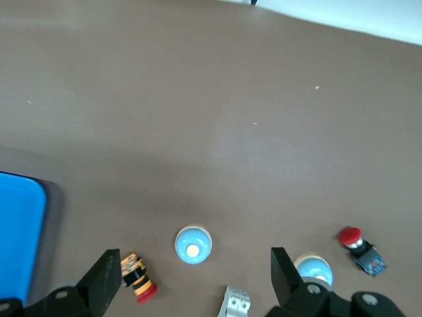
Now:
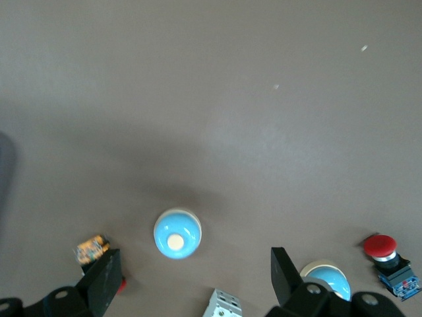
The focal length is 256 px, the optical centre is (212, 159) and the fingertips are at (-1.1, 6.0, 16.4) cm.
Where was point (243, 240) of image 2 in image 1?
[245, 244]
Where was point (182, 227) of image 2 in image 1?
[196, 238]
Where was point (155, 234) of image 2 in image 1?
[176, 246]
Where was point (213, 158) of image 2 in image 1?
[214, 182]
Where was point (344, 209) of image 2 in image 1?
[320, 211]
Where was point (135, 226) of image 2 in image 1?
[160, 242]
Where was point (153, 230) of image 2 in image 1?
[174, 243]
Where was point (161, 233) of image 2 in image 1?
[180, 245]
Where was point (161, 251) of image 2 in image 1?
[182, 260]
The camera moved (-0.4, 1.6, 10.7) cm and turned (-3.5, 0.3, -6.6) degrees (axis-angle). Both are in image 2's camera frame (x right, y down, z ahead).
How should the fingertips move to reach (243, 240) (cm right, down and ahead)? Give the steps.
Same point in image 1: (245, 244)
Lens distortion: small, but the point shifts too little to triangulate reliably
Depth by eye: about 35.2 cm
Right of the camera = (x - centre x) * depth / focal length = (243 - 212) * 35.2 / 256 = 4.3 cm
Down from the camera = (y - centre y) * depth / focal length = (240 - 159) * 35.2 / 256 = 11.1 cm
From the fingertips = (right, down, depth) - fingertips = (4.3, 11.1, 35.2) - (-1.1, 6.0, 16.4) = (5.4, 5.1, 18.8) cm
Would closing now pinch that exact spot? no
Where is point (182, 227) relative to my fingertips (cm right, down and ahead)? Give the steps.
Same point in image 1: (196, 238)
Lens distortion: small
Without the rotation = (196, 238) rotated by (3.5, -0.3, 6.6) degrees = (187, 219)
Disparity in y = 219 - 227 = -8 px, too small to triangulate
Depth by eye: about 31.4 cm
Right of the camera = (x - centre x) * depth / focal length = (182 - 212) * 31.4 / 256 = -3.7 cm
Down from the camera = (y - centre y) * depth / focal length = (227 - 159) * 31.4 / 256 = 8.3 cm
From the fingertips = (right, down, depth) - fingertips = (-3.7, 8.3, 31.4) - (-1.1, 6.0, 16.4) = (-2.6, 2.3, 15.0) cm
Would closing now pinch that exact spot? no
